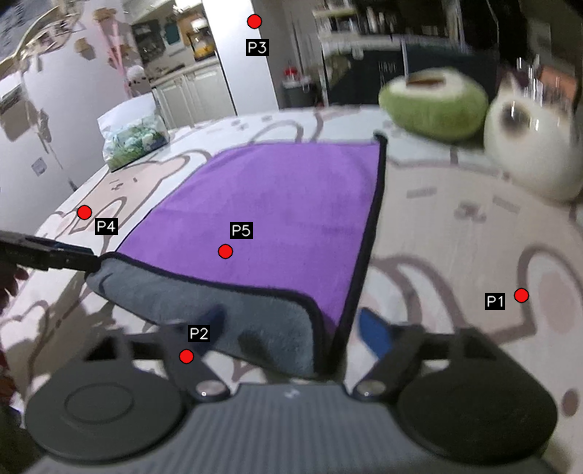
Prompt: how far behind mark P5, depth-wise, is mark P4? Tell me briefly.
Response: Something like 195 millimetres.

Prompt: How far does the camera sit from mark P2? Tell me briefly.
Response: Around 69 millimetres.

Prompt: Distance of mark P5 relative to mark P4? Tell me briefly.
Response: About 431 millimetres apart.

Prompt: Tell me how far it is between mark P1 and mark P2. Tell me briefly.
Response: Close to 226 millimetres.

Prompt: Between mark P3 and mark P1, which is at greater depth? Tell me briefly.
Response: Looks like mark P3.

